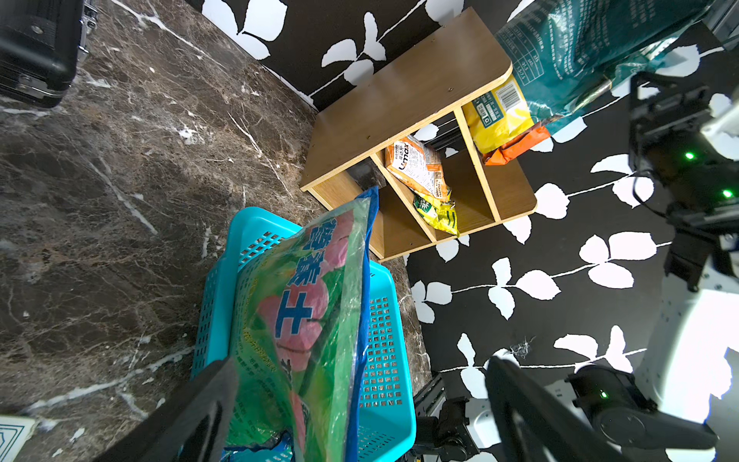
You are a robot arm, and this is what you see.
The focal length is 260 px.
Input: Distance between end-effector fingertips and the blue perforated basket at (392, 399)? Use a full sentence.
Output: The blue perforated basket at (392, 399) lies roughly 404 millimeters from the fingertips.
